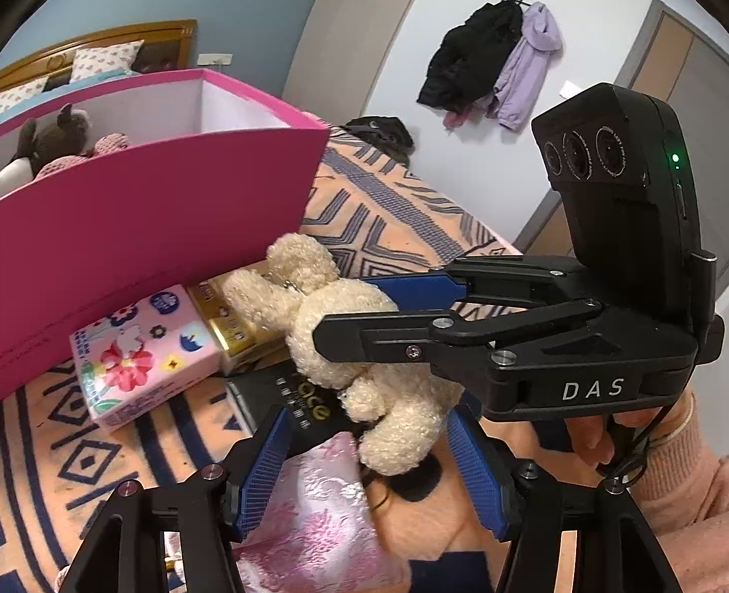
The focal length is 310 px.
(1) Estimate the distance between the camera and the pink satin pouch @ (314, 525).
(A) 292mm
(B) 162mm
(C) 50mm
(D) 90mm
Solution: (D)
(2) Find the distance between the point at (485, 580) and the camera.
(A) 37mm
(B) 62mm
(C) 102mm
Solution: (C)
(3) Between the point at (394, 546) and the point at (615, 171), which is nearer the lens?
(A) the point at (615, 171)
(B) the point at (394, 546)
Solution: (A)
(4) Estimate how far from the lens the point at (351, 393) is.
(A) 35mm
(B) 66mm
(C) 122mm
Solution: (C)
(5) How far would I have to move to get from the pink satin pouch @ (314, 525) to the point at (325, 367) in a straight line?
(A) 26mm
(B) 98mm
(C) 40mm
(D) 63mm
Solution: (D)
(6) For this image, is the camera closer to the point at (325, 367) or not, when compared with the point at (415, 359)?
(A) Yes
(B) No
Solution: (B)
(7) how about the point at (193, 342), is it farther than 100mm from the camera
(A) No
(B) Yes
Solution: (B)
